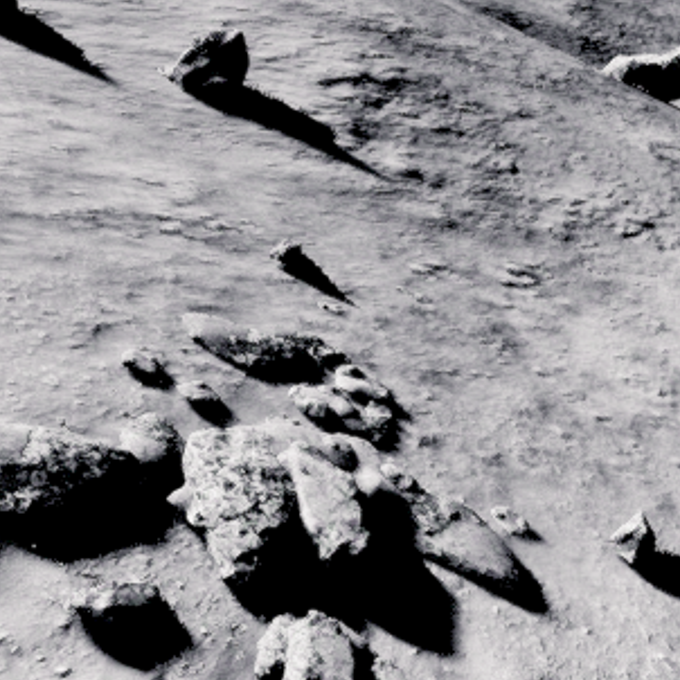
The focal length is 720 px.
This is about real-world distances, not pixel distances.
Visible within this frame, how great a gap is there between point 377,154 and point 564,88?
23.7 meters

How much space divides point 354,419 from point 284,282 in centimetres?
494

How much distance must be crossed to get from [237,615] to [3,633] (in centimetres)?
194

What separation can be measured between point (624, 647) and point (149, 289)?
327 inches

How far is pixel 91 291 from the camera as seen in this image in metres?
10.8

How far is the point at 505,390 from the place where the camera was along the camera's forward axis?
13686 mm

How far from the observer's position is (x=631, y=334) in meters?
19.5

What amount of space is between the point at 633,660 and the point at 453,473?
3.16 m

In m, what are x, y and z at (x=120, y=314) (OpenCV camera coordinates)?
(-3.29, -0.40, 10.54)

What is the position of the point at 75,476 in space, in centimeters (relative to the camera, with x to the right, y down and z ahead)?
(-252, 128, 674)

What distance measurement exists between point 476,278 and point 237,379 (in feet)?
34.7

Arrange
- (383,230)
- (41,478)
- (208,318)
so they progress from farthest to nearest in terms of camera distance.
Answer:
(383,230)
(208,318)
(41,478)

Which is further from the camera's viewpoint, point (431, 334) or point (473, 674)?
point (431, 334)

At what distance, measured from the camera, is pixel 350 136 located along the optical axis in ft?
86.9

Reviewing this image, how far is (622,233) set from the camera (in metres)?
27.4

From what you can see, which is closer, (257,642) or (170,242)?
(257,642)

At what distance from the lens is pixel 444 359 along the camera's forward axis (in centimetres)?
1400

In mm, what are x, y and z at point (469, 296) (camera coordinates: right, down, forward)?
(3121, -1106, 17833)

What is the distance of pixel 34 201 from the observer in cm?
1324

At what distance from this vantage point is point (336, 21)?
128 ft

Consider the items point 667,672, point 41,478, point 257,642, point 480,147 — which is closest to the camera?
point 257,642

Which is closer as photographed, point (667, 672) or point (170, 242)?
point (667, 672)

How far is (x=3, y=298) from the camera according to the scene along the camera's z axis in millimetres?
9672
